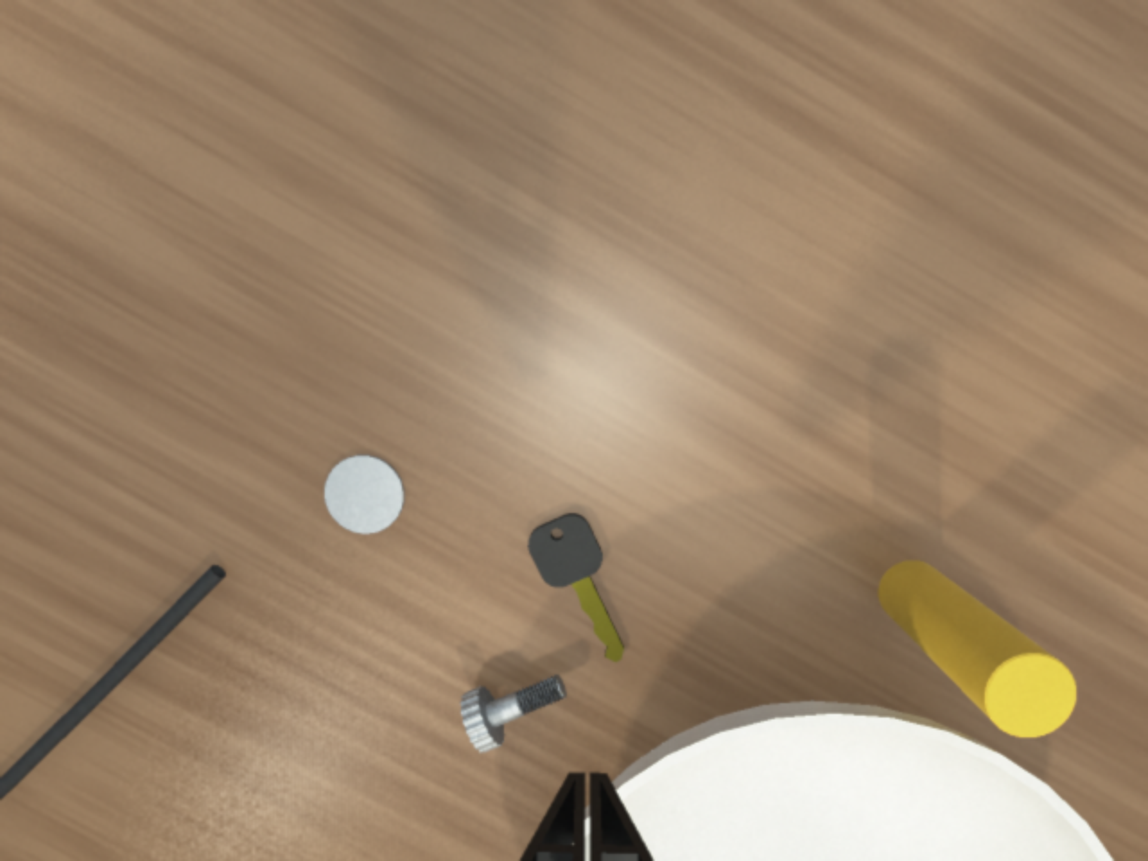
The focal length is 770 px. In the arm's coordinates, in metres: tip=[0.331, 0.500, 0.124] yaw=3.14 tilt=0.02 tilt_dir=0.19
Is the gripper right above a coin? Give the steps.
Coin: at (365, 494)
Going straight down, the gripper lands at: (593, 632)
Gap right in the image ≈ -0.073 m
Gap up in the image ≈ 0.046 m
Image right, in the arm's axes = (cos(yaw), sin(yaw)) = (cos(3.14), sin(3.14)) = (-1.000, 0.002)
Image up, in the arm's axes = (-sin(yaw), cos(yaw)) = (-0.002, -1.000)
Move = gap right · image right + gap up · image up = -0.073 · (-1.000, 0.002) + 0.046 · (-0.002, -1.000) = (0.073, -0.046) m
New position = tip + move = (0.331, 0.500) + (0.073, -0.046) = (0.404, 0.454) m
Length of the move = √(0.073² + (-0.046)²) = 0.086 m
Lined up (within 0.02 m)? 0.086 ≥ 0.02, so no
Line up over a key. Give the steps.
Key: at (576, 571)
Going straight down, the gripper lands at: (593, 632)
Gap right in the image ≈ -0.005 m
Gap up in the image ≈ 0.021 m
Image right, in the arm's axes = (cos(yaw), sin(yaw)) = (cos(3.14), sin(3.14)) = (-1.000, 0.002)
Image up, in the arm's axes = (-sin(yaw), cos(yaw)) = (-0.002, -1.000)
Move = gap right · image right + gap up · image up = -0.005 · (-1.000, 0.002) + 0.021 · (-0.002, -1.000) = (0.005, -0.021) m
New position = tip + move = (0.331, 0.500) + (0.005, -0.021) = (0.336, 0.479) m
Length of the move = √(0.005² + (-0.021)²) = 0.022 m
Lined up to begin with (within 0.02 m)? 0.022 ≥ 0.02, so no
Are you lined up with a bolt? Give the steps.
Bolt: at (506, 707)
Going straight down, the gripper lands at: (593, 632)
Gap right in the image ≈ -0.027 m
Gap up in the image ≈ -0.020 m
Image right, in the arm's axes = (cos(yaw), sin(yaw)) = (cos(3.14), sin(3.14)) = (-1.000, 0.002)
Image up, in the arm's axes = (-sin(yaw), cos(yaw)) = (-0.002, -1.000)
Move = gap right · image right + gap up · image up = -0.027 · (-1.000, 0.002) + (-0.020) · (-0.002, -1.000) = (0.027, 0.020) m
New position = tip + move = (0.331, 0.500) + (0.027, 0.020) = (0.358, 0.520) m
Length of the move = √(0.027² + 0.020²) = 0.034 m
Lined up (within 0.02 m)? 0.034 ≥ 0.02, so no
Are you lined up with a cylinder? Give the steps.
Cylinder: at (980, 650)
Going straight down, the gripper lands at: (593, 632)
Gap right in the image ≈ 0.093 m
Gap up in the image ≈ 0.022 m (as if seen from straight overhead; perspective puts the point's pixel below the landing spot)
Image right, in the arm's axes = (cos(yaw), sin(yaw)) = (cos(3.14), sin(3.14)) = (-1.000, 0.002)
Image up, in the arm's axes = (-sin(yaw), cos(yaw)) = (-0.002, -1.000)
Move = gap right · image right + gap up · image up = 0.093 · (-1.000, 0.002) + 0.022 · (-0.002, -1.000) = (-0.093, -0.022) m
New position = tip + move = (0.331, 0.500) + (-0.093, -0.022) = (0.238, 0.478) m
Length of the move = √((-0.093)² + (-0.022)²) = 0.096 m
Lined up (within 0.02 m)? 0.096 ≥ 0.02, so no
